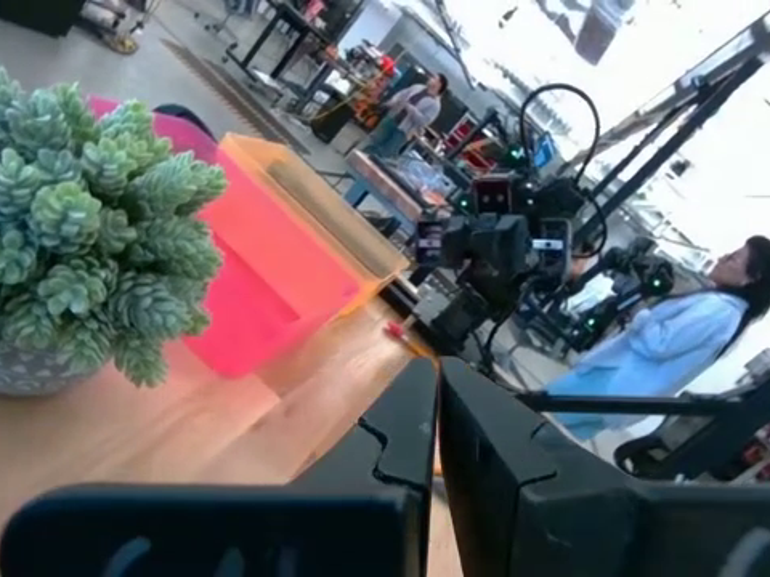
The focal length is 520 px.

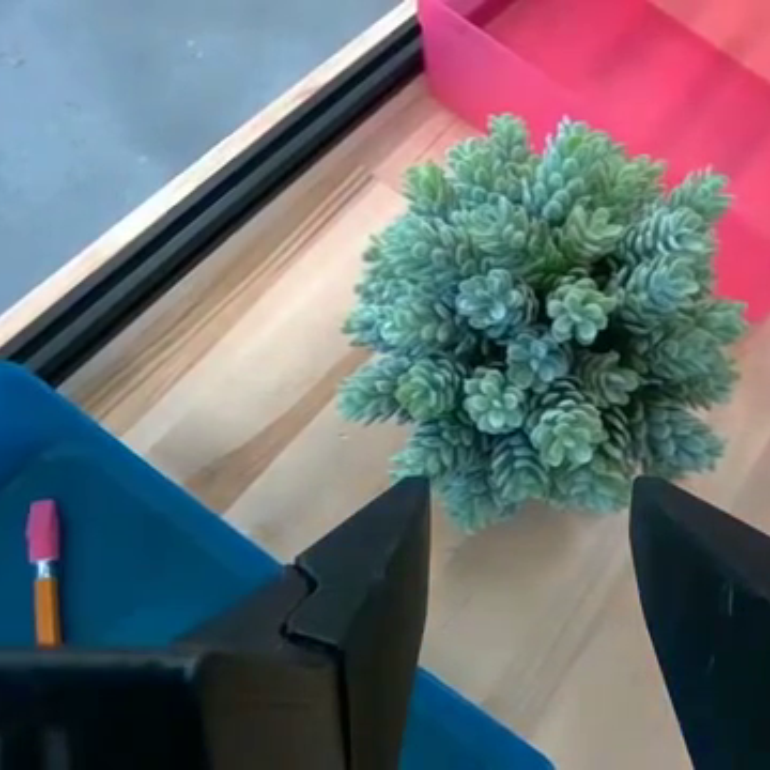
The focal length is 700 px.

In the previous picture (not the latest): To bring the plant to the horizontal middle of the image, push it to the right.
